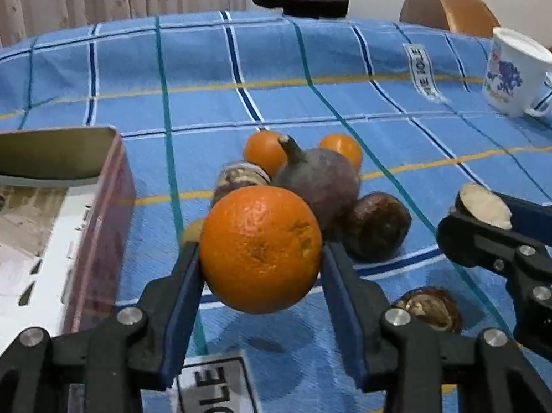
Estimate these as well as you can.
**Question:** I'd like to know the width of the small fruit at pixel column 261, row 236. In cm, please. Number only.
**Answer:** 4.0

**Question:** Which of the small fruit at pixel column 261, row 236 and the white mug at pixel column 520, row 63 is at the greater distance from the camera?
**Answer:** white mug

